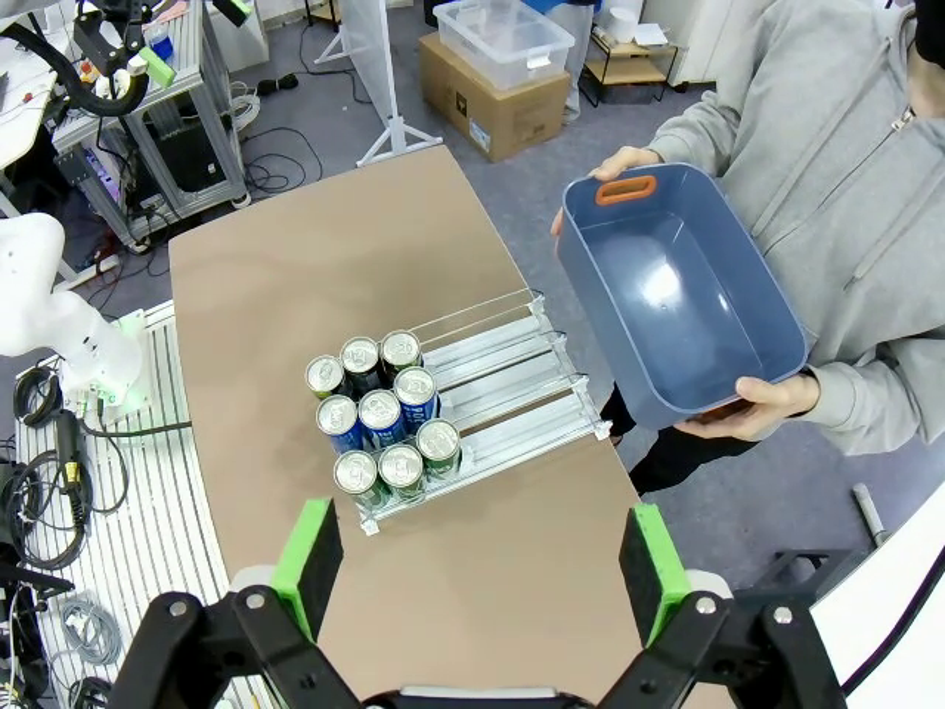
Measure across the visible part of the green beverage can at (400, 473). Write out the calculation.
Physical size ≈ 5.0 cm
Edges: (380, 475), (423, 471)
Size in the image = sqrt((423 - 380)^2 + (475 - 471)^2) = 43 px
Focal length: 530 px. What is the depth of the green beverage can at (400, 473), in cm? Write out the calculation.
Distance = focal length * physical size / size in the image = 530 * 5.0 / 43 = 61.6 cm
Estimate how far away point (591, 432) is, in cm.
76.5
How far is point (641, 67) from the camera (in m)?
2.223
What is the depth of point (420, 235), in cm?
91.8
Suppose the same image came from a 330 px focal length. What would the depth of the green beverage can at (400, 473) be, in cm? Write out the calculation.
Distance = focal length * physical size / size in the image = 330 * 5.0 / 43 = 38.4 cm
